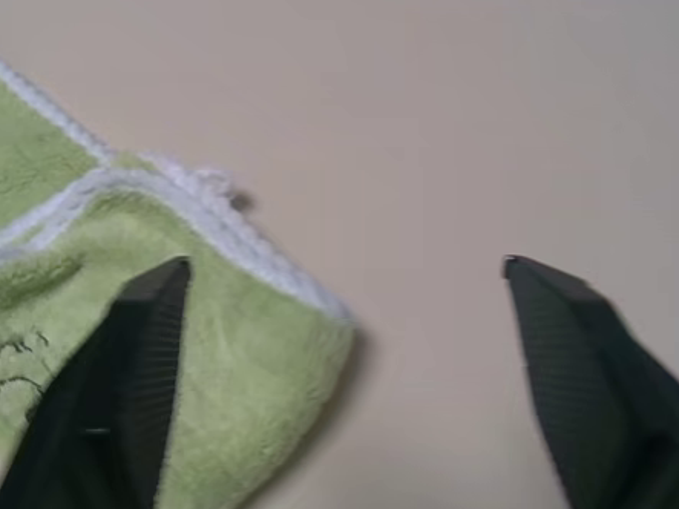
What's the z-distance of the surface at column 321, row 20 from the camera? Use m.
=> About 0.314 m
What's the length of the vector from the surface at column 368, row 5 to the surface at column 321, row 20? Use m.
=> About 0.026 m
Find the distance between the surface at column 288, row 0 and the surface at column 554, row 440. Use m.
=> About 0.279 m
